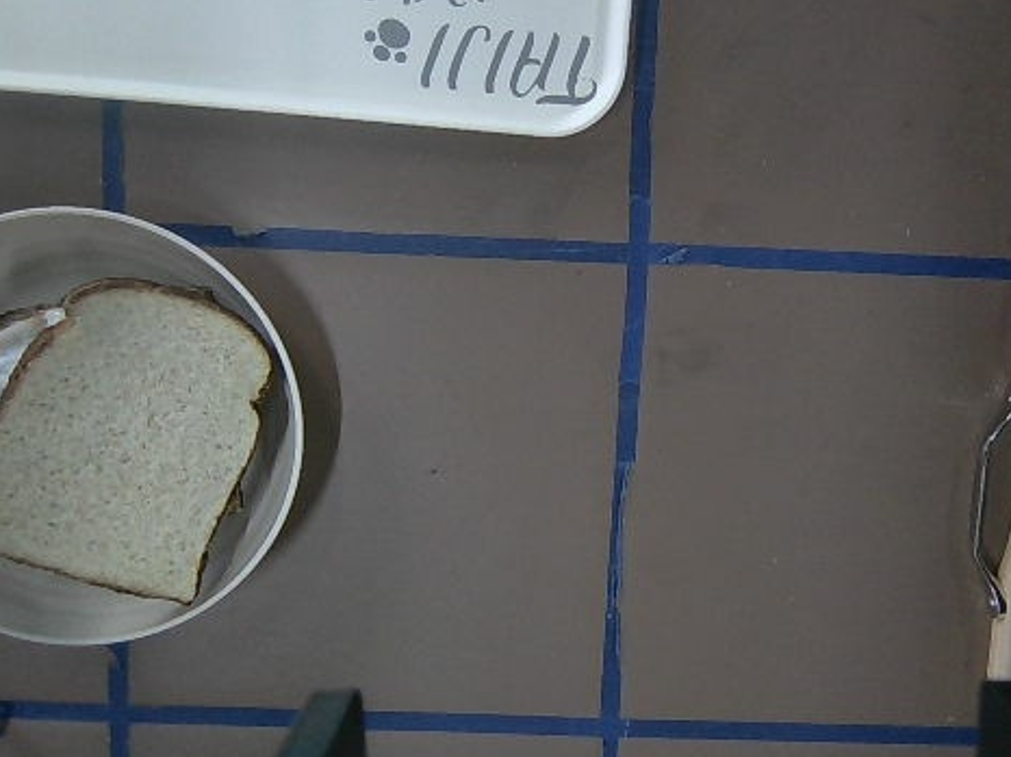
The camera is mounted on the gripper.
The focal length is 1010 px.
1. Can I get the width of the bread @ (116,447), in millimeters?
108 mm
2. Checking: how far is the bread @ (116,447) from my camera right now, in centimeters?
44.5 cm
